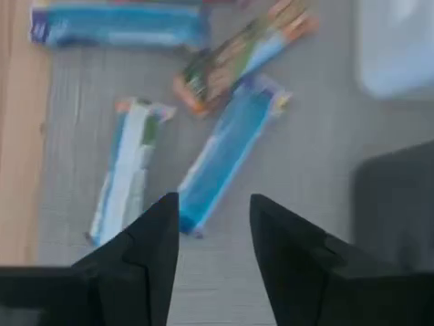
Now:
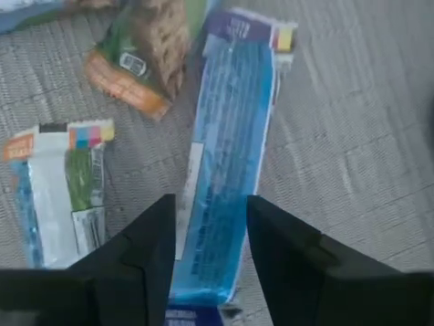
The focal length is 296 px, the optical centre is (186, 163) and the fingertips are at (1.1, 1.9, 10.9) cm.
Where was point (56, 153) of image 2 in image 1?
[141, 116]
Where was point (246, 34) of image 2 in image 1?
[262, 90]
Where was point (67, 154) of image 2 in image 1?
[146, 118]
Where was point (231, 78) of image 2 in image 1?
[242, 110]
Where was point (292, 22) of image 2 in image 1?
[290, 92]
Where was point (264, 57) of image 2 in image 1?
[264, 105]
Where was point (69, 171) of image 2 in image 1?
[144, 126]
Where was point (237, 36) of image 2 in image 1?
[256, 90]
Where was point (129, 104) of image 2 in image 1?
[186, 104]
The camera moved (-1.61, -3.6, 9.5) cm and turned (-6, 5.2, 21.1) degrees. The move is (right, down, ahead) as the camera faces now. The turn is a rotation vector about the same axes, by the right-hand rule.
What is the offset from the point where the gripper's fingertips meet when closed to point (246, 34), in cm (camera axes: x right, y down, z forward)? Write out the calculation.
Same point in image 1: (262, 90)
Lens distortion: small
Corrected for the turn = (262, 90) rotated by (6, -5.2, -21.1) degrees = (199, 40)
Parallax in x = 199 - 246 = -47 px
Pixels from centre = 199 - 186 = 13 px
Depth = (focal length * move right - pixels from centre * move ahead) / parallax = (296 * (-1.61) - 13 * 9.5) / (-47) = (-476.56 - 123.5) / (-47) = -600.06 / (-47) = 12.8 cm
Right of the camera = (x - centre x) * depth / focal length = (246 - 186) * 12.8 / 296 = 2.6 cm
Down from the camera = (y - centre y) * depth / focal length = (34 - 163) * 12.8 / 296 = -5.6 cm
From the fingertips = (right, down, depth) - fingertips = (2.6, -5.6, 12.8) - (1.1, 1.9, 10.9) = (1.5, -7.5, 1.9) cm
Between the fingers? no
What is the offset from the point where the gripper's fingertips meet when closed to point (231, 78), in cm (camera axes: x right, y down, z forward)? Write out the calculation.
Same point in image 1: (242, 110)
Lens distortion: small
Corrected for the turn = (242, 110) rotated by (6, -5.2, -21.1) degrees = (187, 66)
Parallax in x = 187 - 231 = -44 px
Pixels from centre = 187 - 186 = 1 px
Depth = (focal length * move right - pixels from centre * move ahead) / parallax = (296 * (-1.61) - 1 * 9.5) / (-44) = (-476.56 - 9.5) / (-44) = -486.06 / (-44) = 11.0 cm
Right of the camera = (x - centre x) * depth / focal length = (231 - 186) * 11.0 / 296 = 1.7 cm
Down from the camera = (y - centre y) * depth / focal length = (78 - 163) * 11.0 / 296 = -3.2 cm
From the fingertips = (right, down, depth) - fingertips = (1.7, -3.2, 11.0) - (1.1, 1.9, 10.9) = (0.6, -5.1, 0.1) cm
Between the fingers? no
